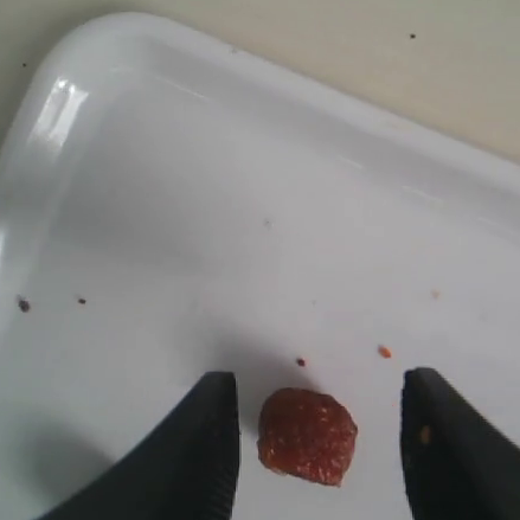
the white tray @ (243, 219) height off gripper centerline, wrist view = Up 2 centimetres
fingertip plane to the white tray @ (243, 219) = 6 centimetres
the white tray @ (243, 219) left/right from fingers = Left 2 centimetres
